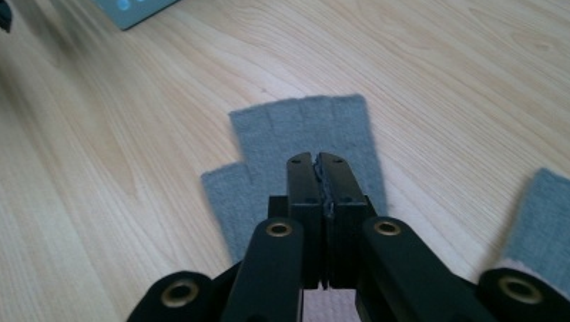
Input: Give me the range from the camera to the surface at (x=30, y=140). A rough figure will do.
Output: The camera is 0.22 meters from the surface at (x=30, y=140).
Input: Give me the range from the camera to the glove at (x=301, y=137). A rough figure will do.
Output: The camera is 0.20 meters from the glove at (x=301, y=137).
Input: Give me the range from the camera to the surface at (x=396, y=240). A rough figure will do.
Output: The camera is 0.07 meters from the surface at (x=396, y=240).
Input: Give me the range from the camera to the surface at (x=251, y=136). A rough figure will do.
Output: The camera is 0.20 meters from the surface at (x=251, y=136).
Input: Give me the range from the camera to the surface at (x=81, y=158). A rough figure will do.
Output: The camera is 0.21 meters from the surface at (x=81, y=158).
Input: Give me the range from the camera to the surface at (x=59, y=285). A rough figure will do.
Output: The camera is 0.17 meters from the surface at (x=59, y=285).
